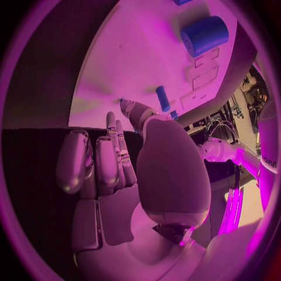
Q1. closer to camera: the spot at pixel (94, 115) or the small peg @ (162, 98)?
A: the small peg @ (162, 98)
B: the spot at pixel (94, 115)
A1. A: the small peg @ (162, 98)

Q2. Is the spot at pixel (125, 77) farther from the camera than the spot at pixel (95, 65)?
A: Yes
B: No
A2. A: Yes

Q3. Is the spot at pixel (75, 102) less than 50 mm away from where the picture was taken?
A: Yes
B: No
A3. B: No

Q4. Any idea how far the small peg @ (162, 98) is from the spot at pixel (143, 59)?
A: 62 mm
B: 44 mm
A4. A: 62 mm

